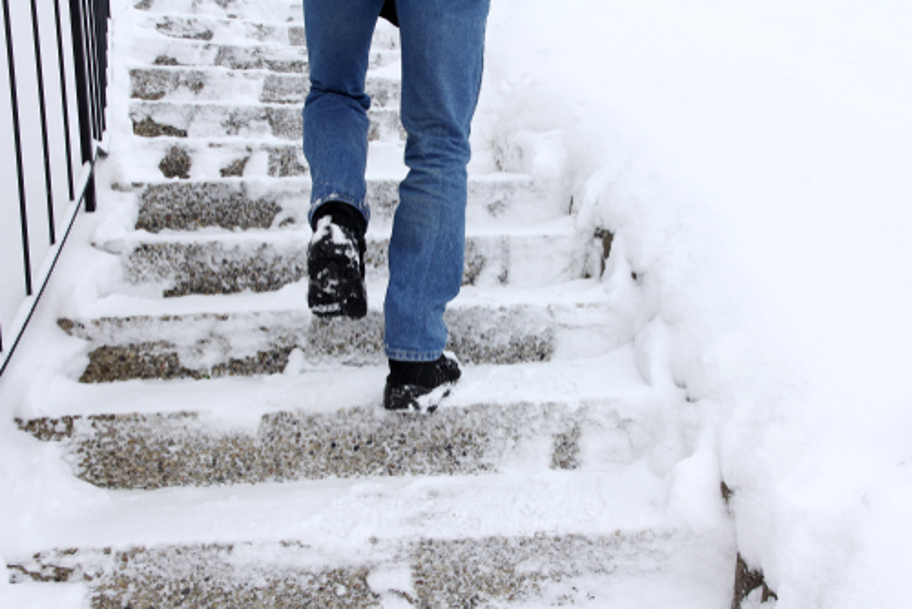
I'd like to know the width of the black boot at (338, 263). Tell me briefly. 0.12 meters wide.
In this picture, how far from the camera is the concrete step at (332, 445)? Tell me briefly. Estimated at 1.46 meters.
